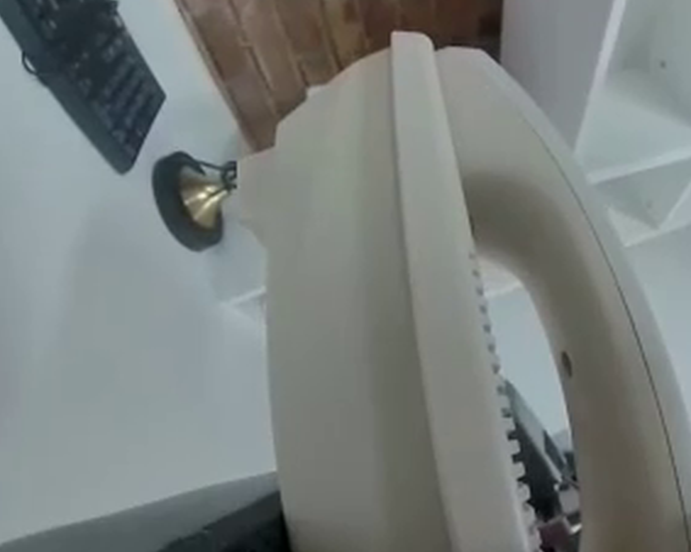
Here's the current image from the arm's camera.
What's the z-distance of point (457, 526) from the camera?
Answer: About 5.9 cm.
Depth of point (540, 443) from the viewer?
Answer: That's 17.2 cm.
need distance point (511, 338) to point (540, 443)
Answer: Just about 85.9 cm.
closer one? point (631, 130) / point (653, 350)
Answer: Closer: point (653, 350)
How far does the camera sit from point (511, 338)?
Answer: About 95.3 cm.
What is the depth value of point (687, 308)?
Answer: 80.4 cm or so.
what is distance of point (330, 301) to the camera
Answer: Roughly 8.8 cm from the viewpoint.
